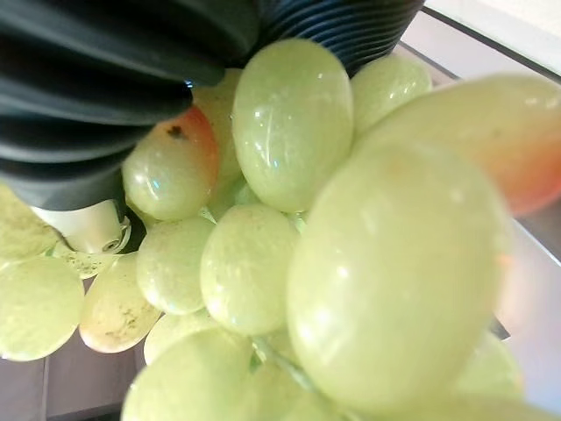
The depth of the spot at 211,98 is seventy-two millimetres.
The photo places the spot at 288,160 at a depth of sixty-one millimetres.
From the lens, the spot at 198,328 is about seventy-five millimetres away.
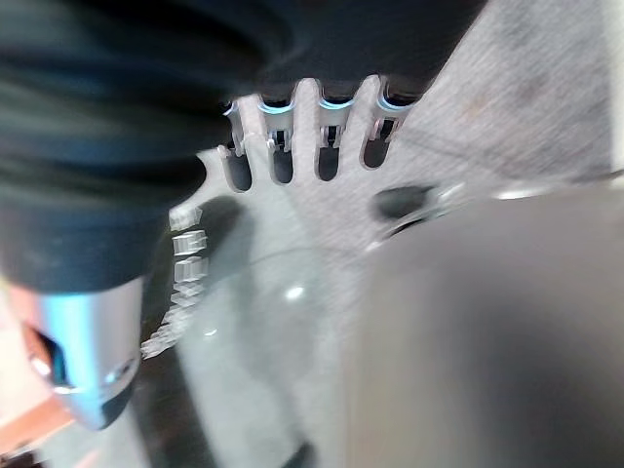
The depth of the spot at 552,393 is one hundred thirty-four millimetres.
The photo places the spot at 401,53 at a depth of seventy-two millimetres.
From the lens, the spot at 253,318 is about seven hundred seven millimetres away.
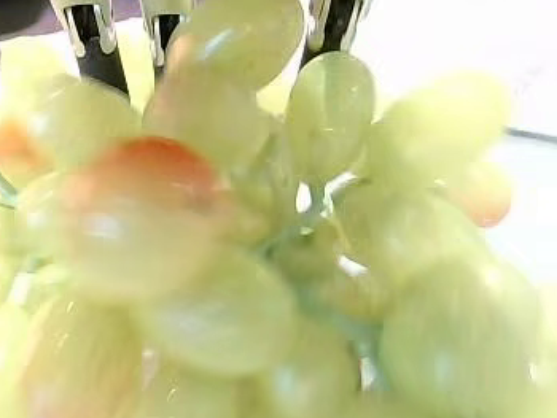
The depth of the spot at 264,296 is seventy-one millimetres.
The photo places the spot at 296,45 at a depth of eighty-nine millimetres.
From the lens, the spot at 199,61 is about eighty millimetres away.
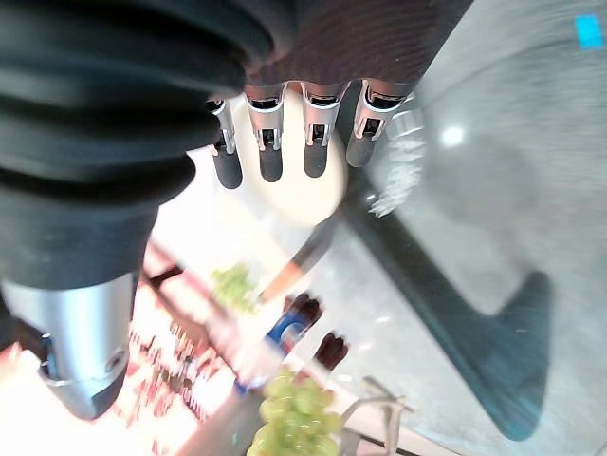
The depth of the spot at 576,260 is two hundred ninety-four millimetres.
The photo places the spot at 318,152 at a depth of one hundred sixty-nine millimetres.
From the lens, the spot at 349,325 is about six hundred fifty-four millimetres away.
